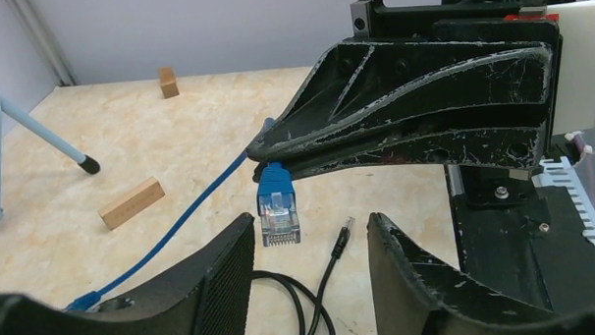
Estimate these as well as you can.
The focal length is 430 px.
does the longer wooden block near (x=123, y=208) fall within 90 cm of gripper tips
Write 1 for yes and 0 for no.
1
